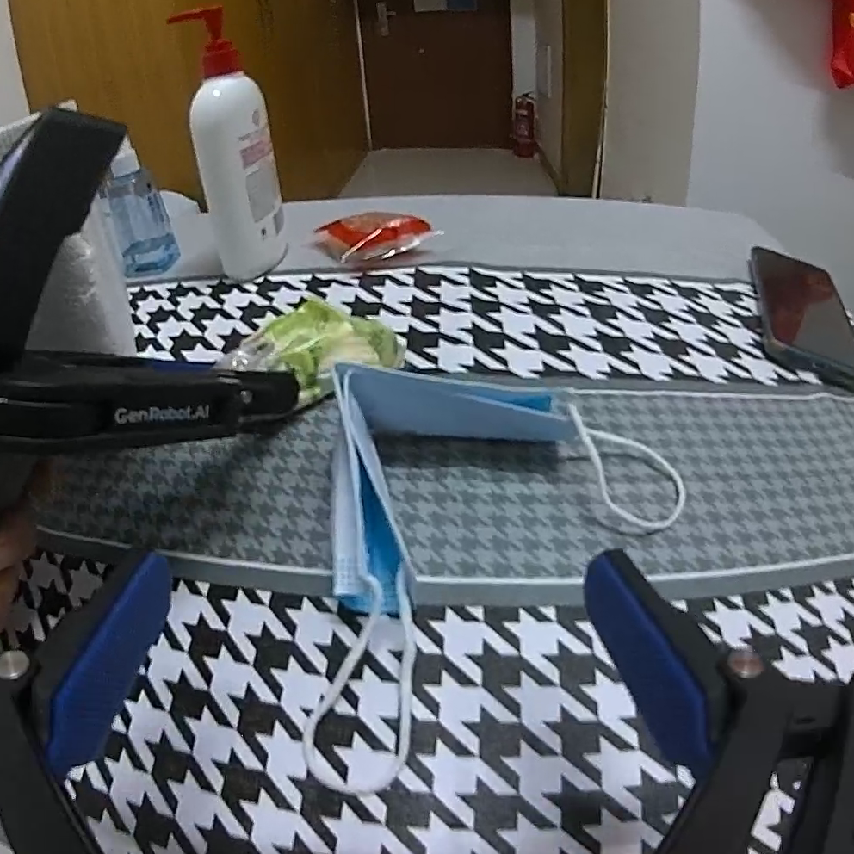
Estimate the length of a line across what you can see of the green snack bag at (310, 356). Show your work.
Physical span ~ 4.3 cm
Opposite edges: (292, 312), (326, 394)
Apparent span = sqrt((326 - 292)**2 + (394 - 312)**2) = 89 px
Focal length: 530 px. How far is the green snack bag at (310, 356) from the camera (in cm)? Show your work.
Depth = focal length * physical span / apparent span = 530 * 4.3 / 89 = 25.6 cm
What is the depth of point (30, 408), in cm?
11.4
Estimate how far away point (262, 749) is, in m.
0.132
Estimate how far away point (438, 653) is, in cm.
15.4
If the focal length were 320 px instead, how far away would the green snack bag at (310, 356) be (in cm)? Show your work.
Depth = focal length * physical span / apparent span = 320 * 4.3 / 89 = 15.5 cm
